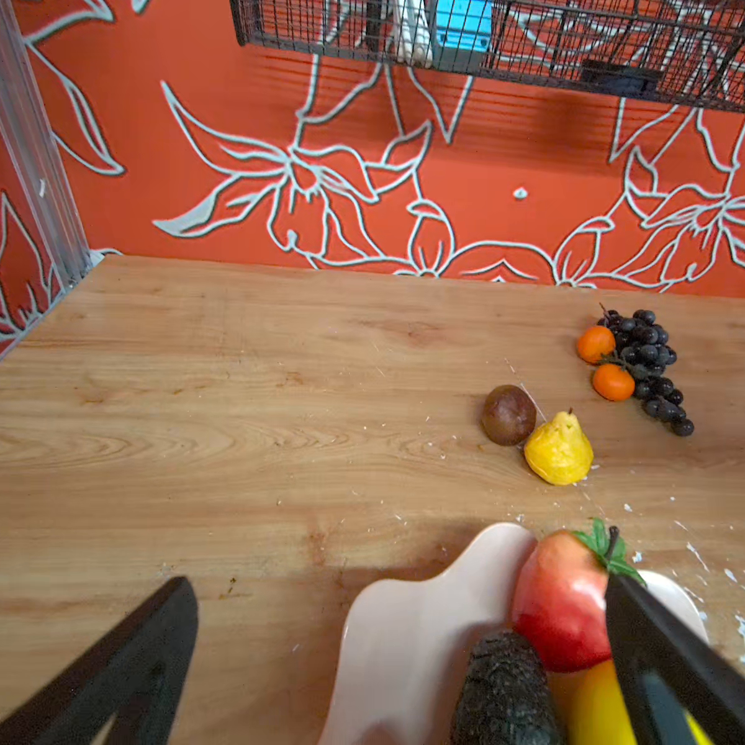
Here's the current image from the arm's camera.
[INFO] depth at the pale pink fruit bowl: 236 mm
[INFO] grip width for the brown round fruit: 49 mm
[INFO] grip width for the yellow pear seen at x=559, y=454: 52 mm
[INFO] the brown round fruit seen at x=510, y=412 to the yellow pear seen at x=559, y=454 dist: 54 mm
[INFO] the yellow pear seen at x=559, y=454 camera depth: 355 mm
